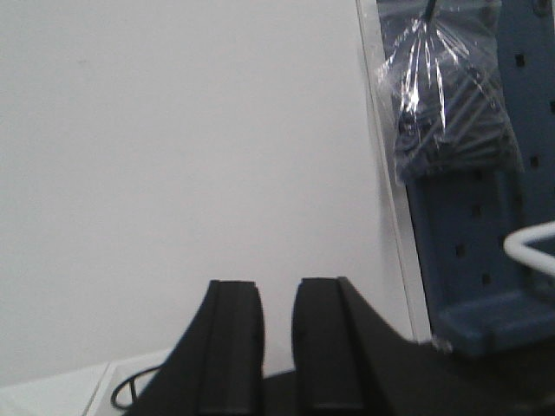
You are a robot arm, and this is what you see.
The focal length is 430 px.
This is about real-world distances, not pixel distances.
Pixel <284, 92> lies at a distance from pixel <435, 152> of about 0.23 m.
In terms of distance to the camera, between pixel <435, 152> and pixel <172, 253> the larger belongs to pixel <172, 253>.
The picture puts pixel <418, 242> at a depth of 0.65 m.
